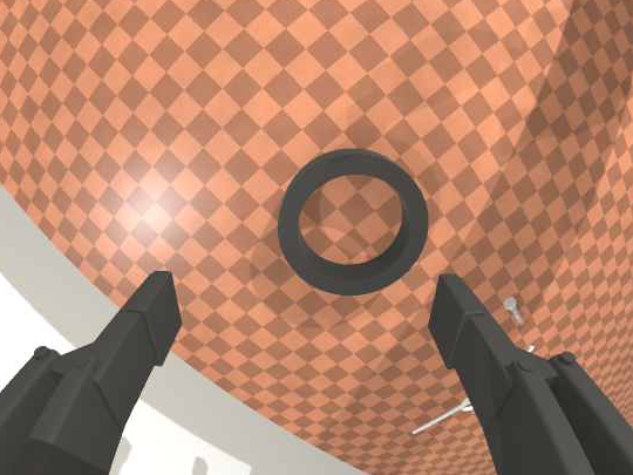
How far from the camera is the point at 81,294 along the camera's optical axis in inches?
21.59

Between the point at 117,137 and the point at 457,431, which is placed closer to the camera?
the point at 117,137

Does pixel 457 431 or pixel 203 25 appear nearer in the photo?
pixel 203 25

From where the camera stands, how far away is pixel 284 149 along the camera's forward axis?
227 millimetres

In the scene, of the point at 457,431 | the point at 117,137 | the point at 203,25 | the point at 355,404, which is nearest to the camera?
the point at 203,25

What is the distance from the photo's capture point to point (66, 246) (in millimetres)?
254

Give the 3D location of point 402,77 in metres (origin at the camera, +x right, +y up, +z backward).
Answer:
(0.058, 0.106, -0.208)

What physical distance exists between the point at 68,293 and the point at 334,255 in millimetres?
553

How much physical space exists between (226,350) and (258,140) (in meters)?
0.19

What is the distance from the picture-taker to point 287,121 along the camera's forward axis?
22.0 cm

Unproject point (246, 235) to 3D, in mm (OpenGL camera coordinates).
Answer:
(-52, 2, -252)

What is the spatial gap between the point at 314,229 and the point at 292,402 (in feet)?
0.64

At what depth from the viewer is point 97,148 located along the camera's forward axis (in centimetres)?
22.1

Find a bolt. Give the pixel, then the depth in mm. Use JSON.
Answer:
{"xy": [511, 305], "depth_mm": 271}

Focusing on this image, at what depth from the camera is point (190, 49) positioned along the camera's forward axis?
19.7 cm

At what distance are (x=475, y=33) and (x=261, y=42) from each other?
14.7cm

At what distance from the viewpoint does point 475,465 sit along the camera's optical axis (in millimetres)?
411

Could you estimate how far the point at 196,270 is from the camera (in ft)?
0.87
